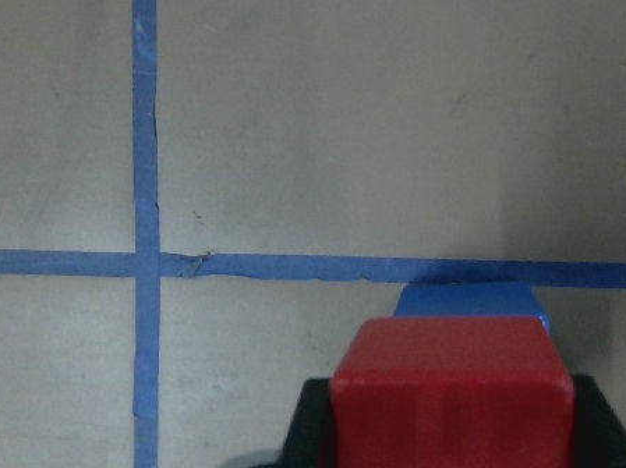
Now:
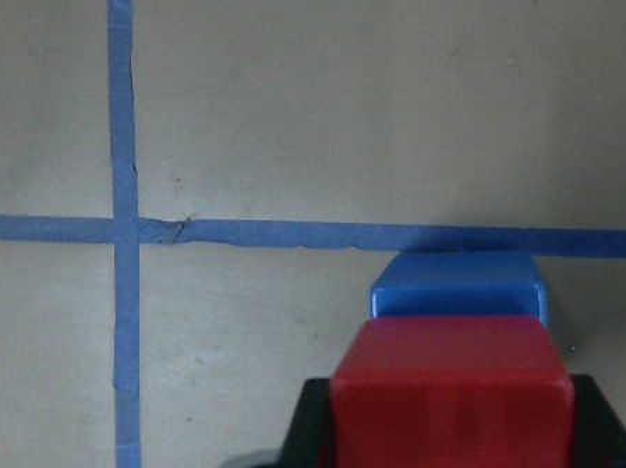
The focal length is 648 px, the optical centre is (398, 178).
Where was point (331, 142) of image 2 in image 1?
[344, 182]
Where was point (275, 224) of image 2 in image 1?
[291, 258]
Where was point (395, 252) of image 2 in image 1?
[403, 284]
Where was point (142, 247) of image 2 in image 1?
[163, 280]
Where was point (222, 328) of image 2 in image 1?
[239, 356]
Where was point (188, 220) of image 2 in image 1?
[208, 255]
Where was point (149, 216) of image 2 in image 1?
[171, 251]
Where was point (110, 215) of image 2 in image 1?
[132, 250]
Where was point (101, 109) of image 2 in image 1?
[125, 150]
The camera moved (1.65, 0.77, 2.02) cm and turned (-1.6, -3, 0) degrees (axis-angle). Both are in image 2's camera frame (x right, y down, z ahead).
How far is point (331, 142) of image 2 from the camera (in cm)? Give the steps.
Match in image 1: (344, 182)
Lens distortion: small
Corrected for the turn = (344, 182) rotated by (1.6, 3, 0) degrees = (378, 164)
Shift in x = 378 − 331 = 47 px
Pixels from centre = 378 − 398 = -20 px
Depth = (focal length × move right − pixels from centre × move ahead) ÷ shift = (648 × 1.65 − (-20) × 2.02) ÷ 47 = (1069.2 − (-40.4)) ÷ 47 = 1109.6 ÷ 47 = 23.6 cm
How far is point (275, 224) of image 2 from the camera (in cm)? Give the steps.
Match in image 1: (291, 258)
Lens distortion: small
Corrected for the turn = (291, 258) rotated by (1.6, 3, 0) degrees = (326, 239)
Shift in x = 326 − 275 = 51 px
Pixels from centre = 326 − 398 = -72 px
Depth = (focal length × move right − pixels from centre × move ahead) ÷ shift = (648 × 1.65 − (-72) × 2.02) ÷ 51 = (1069.2 − (-145.44)) ÷ 51 = 1214.64 ÷ 51 = 23.8 cm
